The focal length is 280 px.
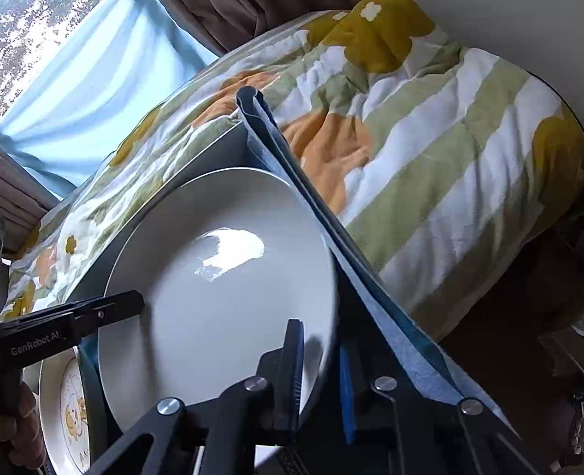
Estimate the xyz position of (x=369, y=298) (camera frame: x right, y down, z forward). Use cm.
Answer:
(2.1, 1.6, 7.2)

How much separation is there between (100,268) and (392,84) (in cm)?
47.8

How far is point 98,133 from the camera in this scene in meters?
0.940

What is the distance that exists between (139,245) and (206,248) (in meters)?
0.053

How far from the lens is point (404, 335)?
6.5 cm

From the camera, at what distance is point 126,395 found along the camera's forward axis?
134 mm

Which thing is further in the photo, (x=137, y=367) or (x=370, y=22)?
(x=370, y=22)

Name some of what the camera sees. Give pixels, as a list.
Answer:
- printed plate (65,418)

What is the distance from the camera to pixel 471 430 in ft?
0.157

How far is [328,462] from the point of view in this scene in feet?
0.296

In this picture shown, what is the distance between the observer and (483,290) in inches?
12.41

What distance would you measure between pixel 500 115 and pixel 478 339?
1.642 feet

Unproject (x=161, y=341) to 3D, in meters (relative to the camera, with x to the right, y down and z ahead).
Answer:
(-0.086, 0.065, 0.161)

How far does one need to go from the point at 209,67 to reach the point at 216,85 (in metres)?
0.161

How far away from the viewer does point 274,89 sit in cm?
49.2

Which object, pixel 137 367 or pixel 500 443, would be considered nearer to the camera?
pixel 500 443

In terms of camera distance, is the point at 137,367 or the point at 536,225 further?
the point at 536,225

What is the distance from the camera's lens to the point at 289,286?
0.443 feet
